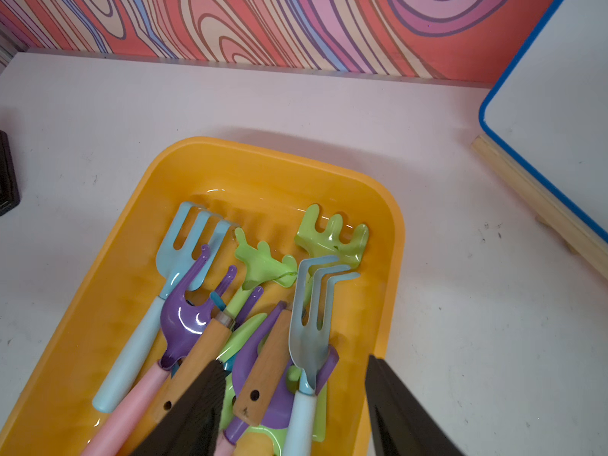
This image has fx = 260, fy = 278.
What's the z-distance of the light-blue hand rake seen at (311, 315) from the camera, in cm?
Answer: 21.9 cm.
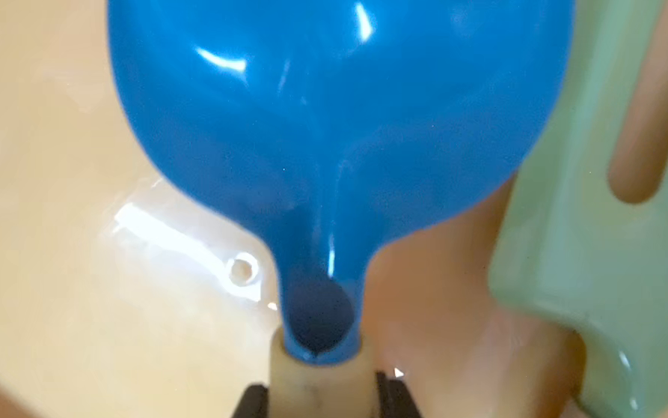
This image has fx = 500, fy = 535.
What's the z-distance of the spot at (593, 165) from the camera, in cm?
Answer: 9.6 cm.
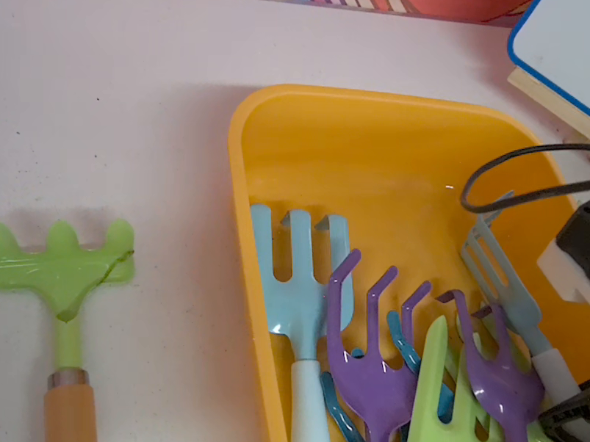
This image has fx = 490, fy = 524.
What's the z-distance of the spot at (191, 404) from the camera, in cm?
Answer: 26.6 cm.
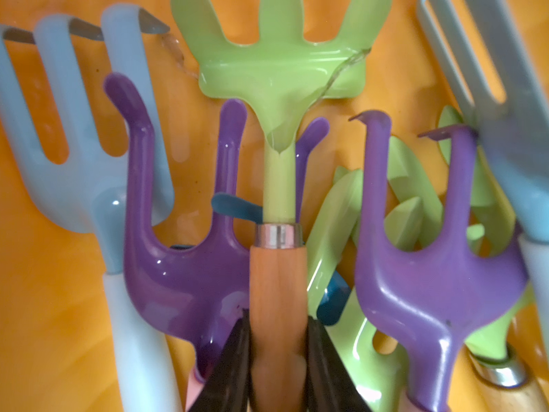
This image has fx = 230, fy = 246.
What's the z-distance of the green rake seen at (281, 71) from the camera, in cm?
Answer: 9.4 cm.
